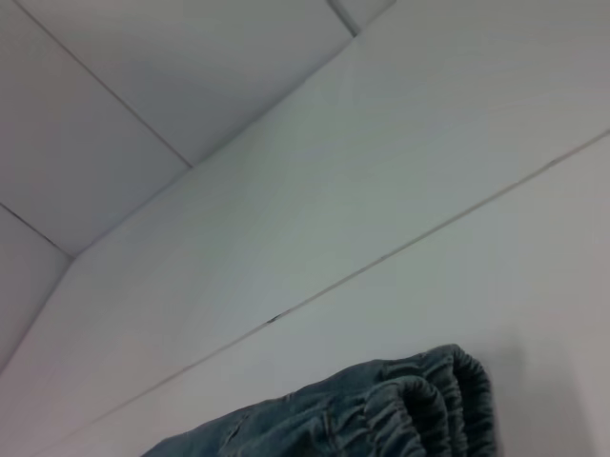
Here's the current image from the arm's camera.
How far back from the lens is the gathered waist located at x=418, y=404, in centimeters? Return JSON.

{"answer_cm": 25.6}

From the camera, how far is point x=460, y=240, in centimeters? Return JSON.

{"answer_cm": 38.2}

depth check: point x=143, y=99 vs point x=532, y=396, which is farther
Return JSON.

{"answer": "point x=143, y=99"}

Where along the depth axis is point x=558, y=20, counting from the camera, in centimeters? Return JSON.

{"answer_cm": 47.8}

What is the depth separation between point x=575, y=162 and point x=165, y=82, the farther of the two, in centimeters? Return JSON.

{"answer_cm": 54.0}

